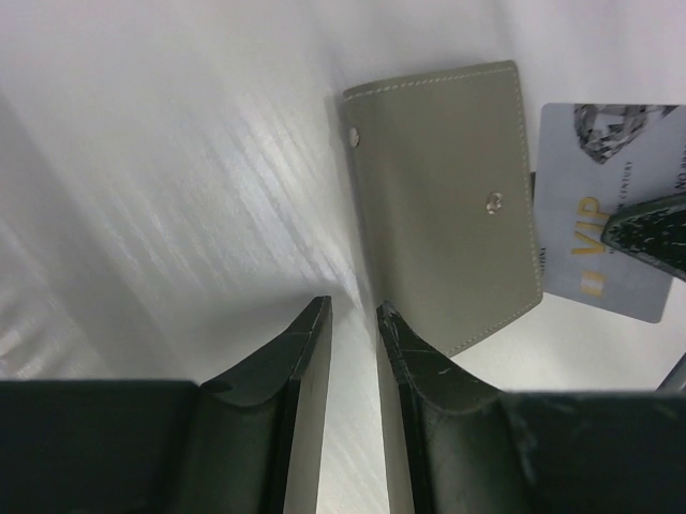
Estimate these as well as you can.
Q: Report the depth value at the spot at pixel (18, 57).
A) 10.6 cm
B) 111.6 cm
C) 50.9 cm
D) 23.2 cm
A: A
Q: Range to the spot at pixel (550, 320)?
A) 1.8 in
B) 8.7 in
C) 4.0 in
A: B
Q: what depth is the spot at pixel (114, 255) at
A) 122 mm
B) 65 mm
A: A
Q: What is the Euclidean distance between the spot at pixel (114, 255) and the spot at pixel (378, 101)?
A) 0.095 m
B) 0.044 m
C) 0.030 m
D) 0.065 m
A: A
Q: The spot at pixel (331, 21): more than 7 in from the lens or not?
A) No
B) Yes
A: A
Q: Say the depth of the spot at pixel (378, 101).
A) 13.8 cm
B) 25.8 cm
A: A
